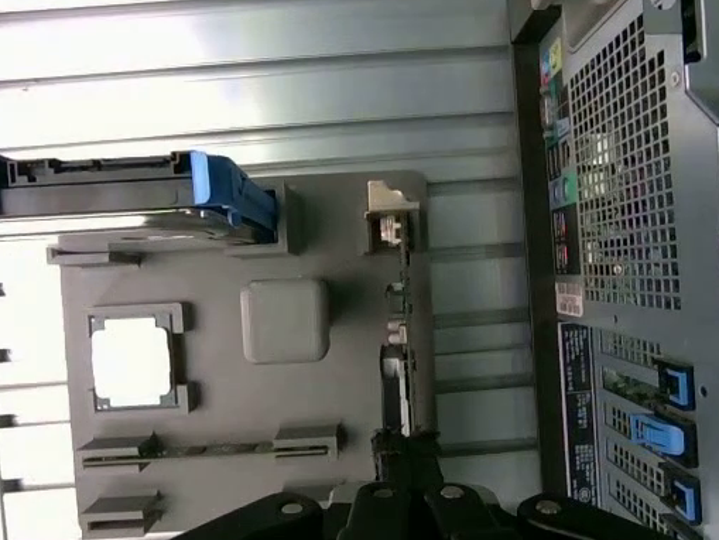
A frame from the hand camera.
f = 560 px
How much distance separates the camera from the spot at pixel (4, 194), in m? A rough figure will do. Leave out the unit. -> 0.18
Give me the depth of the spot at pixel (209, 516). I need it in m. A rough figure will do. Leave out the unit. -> 0.33
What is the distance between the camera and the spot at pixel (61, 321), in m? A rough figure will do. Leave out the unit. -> 0.34
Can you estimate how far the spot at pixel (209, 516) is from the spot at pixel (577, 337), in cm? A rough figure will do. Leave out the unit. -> 24
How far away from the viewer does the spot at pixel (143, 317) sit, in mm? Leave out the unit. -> 320
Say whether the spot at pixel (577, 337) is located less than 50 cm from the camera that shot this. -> yes
